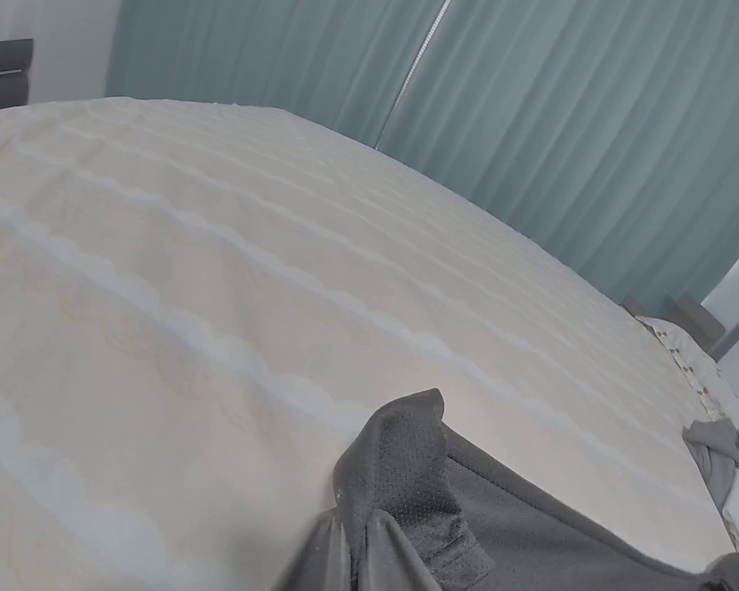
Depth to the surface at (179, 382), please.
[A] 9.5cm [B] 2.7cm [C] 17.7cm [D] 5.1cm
A
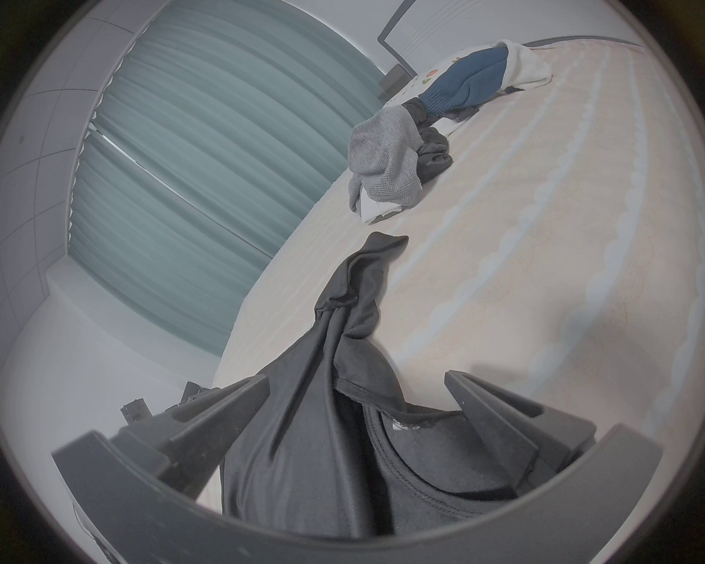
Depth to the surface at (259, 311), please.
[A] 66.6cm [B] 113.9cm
A
